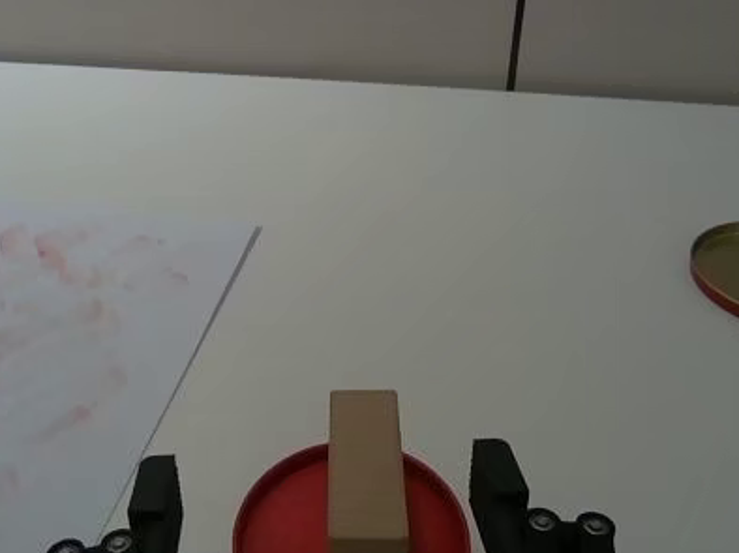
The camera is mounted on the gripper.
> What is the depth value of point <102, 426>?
Approx. 0.240 m
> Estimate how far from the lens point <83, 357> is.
Approx. 0.263 m
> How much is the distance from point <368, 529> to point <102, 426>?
Approx. 0.112 m
